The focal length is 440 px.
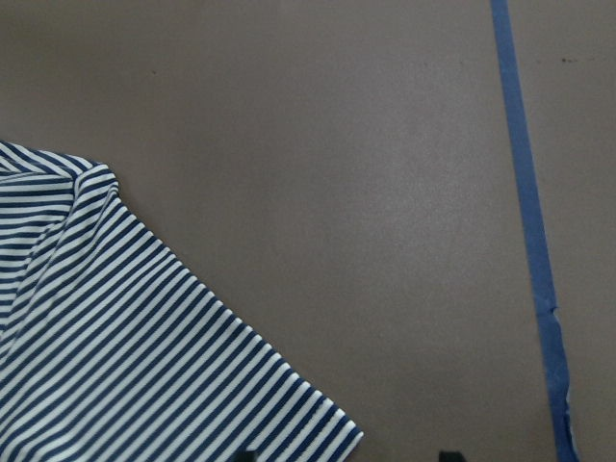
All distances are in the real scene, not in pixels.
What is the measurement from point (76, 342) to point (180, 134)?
0.125 meters

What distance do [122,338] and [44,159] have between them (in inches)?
4.64

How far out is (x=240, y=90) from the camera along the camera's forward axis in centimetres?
26.9

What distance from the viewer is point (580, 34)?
267 mm

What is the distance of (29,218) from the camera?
0.789ft

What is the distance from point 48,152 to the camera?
25.7 cm

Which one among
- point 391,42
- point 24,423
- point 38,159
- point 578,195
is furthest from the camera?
point 391,42

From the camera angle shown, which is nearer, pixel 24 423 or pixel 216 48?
pixel 24 423

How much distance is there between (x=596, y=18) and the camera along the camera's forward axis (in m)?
0.271

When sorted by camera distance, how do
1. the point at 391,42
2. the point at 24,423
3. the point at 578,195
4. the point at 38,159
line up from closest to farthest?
the point at 24,423, the point at 578,195, the point at 38,159, the point at 391,42

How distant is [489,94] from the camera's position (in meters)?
0.254

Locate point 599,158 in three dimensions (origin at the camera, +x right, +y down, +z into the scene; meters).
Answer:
(0.152, -0.037, 0.233)

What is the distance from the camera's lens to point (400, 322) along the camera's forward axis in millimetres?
207

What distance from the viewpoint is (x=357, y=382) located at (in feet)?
0.649

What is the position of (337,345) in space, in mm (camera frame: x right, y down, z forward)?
(13, 53, 205)

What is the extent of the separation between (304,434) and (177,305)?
85 mm

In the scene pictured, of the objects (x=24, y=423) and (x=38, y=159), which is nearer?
(x=24, y=423)

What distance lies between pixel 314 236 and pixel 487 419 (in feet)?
0.371

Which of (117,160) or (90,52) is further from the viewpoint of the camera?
(90,52)

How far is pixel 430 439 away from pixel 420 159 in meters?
0.138

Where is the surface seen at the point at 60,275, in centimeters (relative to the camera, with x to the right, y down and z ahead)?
(-12.4, 2.3, 22.1)

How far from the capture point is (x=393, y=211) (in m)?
0.230

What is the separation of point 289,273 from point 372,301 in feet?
0.140
